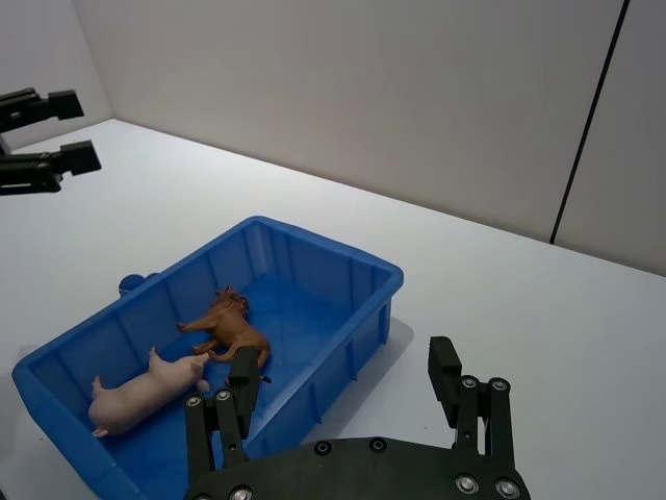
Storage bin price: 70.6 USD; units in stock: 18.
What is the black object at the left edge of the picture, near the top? It is a black two-fingered robotic gripper.
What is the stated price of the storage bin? The stated price of the storage bin is 70.6 USD.
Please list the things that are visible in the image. A blue bin, a toy pig, a toy lion, a small blue object behind the bin, black grippers, a white surface and pale walls are visible.
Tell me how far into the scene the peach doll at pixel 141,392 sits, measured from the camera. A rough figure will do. Maybe 30 cm.
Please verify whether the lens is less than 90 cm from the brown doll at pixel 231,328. Yes
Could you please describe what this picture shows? The picture shows a blue plastic bin holding a pink toy pig and a brown toy lion on a white surface, with black robotic grippers at the bottom and left of the view.
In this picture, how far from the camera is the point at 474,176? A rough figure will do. Around 50 cm.
